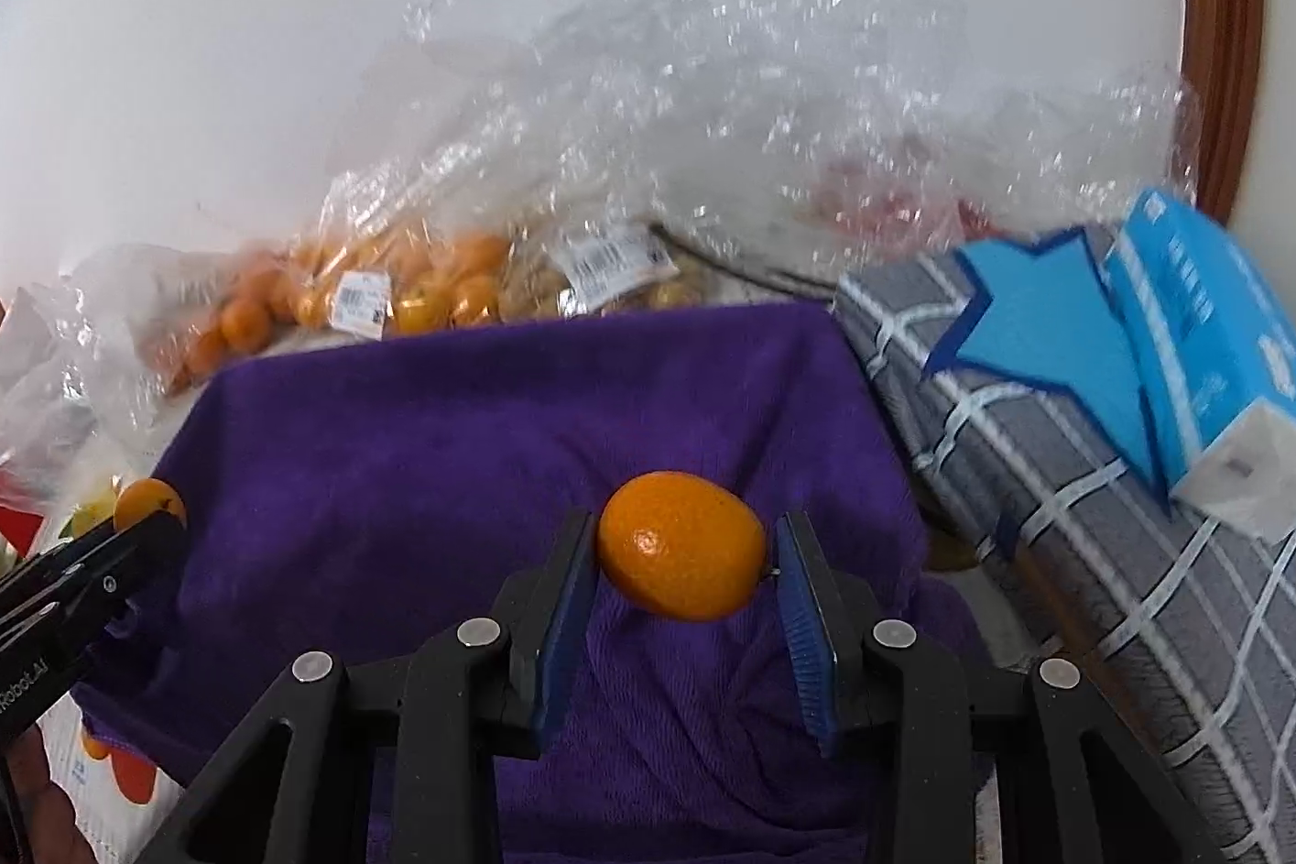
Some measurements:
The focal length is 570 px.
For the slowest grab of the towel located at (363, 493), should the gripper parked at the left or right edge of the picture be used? Right
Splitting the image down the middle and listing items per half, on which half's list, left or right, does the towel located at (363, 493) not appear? Right
